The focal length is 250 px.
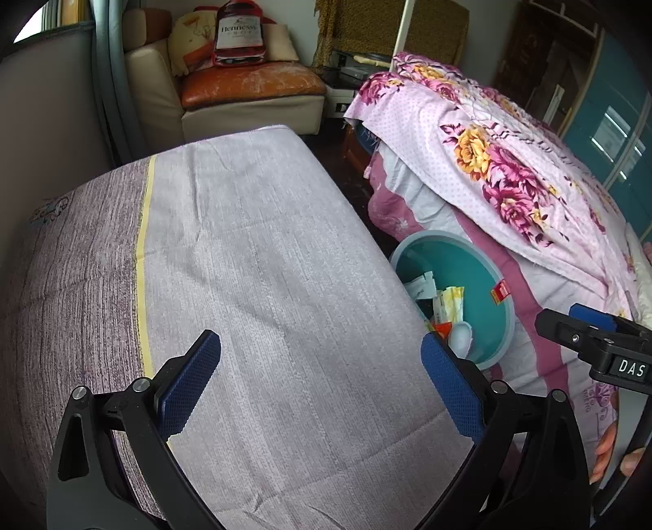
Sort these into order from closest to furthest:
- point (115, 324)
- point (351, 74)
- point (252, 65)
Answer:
1. point (115, 324)
2. point (252, 65)
3. point (351, 74)

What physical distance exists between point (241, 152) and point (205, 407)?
34.3 centimetres

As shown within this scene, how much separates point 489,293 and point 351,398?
1.130ft

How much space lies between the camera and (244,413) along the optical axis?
0.165 m

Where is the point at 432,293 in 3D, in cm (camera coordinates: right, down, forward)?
(20.1, 5.0, 41.3)

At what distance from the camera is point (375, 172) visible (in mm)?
729

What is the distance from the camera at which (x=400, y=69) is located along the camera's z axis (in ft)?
2.061

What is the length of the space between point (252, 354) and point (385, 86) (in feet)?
2.383

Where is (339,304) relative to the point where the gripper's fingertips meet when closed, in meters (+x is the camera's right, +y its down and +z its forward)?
(0.019, 0.001, 0.099)

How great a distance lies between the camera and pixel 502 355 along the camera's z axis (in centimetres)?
27.1

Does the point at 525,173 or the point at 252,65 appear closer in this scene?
the point at 525,173

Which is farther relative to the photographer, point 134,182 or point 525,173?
point 525,173

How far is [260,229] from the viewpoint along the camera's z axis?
26.6 cm

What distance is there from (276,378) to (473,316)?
0.403 m

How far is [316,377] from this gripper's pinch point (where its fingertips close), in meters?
0.080

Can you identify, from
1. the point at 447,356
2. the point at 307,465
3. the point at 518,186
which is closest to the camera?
the point at 447,356

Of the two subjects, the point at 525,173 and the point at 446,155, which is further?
the point at 446,155

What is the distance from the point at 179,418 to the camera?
0.065 metres

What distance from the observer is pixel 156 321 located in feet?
0.634

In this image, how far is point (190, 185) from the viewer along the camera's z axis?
294 millimetres

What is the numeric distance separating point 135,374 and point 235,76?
1.175 m

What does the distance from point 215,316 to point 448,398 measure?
191 mm

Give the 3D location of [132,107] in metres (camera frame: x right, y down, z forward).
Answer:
(-0.706, -0.597, 0.605)

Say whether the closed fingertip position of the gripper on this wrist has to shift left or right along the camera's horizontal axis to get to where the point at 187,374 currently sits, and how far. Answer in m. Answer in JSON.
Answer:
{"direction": "left", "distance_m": 0.048}

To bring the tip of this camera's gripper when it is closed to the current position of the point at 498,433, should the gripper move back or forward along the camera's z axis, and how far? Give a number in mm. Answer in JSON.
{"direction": "back", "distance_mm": 87}

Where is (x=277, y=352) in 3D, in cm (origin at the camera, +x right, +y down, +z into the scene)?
(-3.5, 7.1, 19.6)

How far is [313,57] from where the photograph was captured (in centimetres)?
121.0
